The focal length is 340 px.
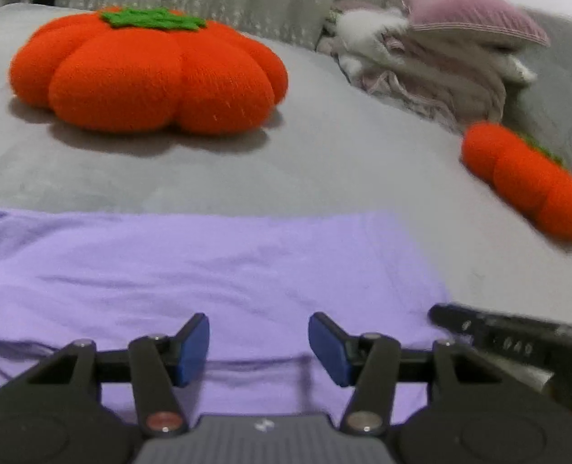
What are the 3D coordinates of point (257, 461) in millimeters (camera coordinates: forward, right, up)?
(47, -4, -38)

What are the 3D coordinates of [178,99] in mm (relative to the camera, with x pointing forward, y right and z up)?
(295, -101, 129)

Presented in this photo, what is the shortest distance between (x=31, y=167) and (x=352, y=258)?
285mm

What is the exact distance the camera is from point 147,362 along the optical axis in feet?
0.259

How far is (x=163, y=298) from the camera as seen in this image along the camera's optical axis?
17.6 cm

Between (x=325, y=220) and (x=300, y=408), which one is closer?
(x=300, y=408)

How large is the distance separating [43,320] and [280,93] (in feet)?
1.281

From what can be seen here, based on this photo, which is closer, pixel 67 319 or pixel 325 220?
pixel 67 319

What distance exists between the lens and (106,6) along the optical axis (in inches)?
63.31

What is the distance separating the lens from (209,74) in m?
0.303

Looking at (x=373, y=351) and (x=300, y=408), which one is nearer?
(x=373, y=351)

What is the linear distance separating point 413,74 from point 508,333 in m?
0.874

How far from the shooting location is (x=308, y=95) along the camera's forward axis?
2.080ft

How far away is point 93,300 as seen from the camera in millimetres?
158

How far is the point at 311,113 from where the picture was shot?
542 millimetres

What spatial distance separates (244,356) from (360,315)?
9.2cm

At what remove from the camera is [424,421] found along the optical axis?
57 millimetres
